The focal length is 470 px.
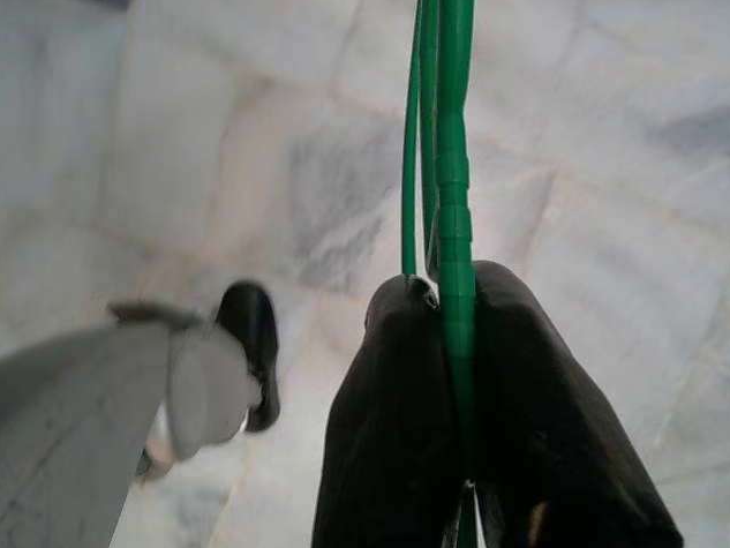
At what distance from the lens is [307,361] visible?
62.0 cm

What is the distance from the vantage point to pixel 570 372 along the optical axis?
0.061 meters

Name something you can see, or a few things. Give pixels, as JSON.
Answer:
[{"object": "thin green wire hanger", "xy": [442, 135]}]

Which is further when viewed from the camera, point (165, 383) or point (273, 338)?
point (273, 338)

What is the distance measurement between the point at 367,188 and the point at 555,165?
257 millimetres

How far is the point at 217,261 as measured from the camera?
603 mm

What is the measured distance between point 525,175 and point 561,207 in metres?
0.066

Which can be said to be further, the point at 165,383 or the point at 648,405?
the point at 648,405

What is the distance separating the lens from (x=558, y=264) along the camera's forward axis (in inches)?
24.85

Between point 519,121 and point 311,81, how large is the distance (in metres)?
0.279

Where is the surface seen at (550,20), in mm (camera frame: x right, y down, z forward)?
(247, -338, 613)

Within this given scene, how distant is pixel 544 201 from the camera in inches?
24.74

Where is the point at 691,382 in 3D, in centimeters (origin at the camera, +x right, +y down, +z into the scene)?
(45.7, 15.2, 65.0)

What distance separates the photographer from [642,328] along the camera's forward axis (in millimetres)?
642

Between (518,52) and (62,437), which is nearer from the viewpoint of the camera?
(62,437)

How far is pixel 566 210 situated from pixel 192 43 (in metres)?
0.536

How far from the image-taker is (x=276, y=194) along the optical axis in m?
0.604

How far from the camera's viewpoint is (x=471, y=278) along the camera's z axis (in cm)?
7.1
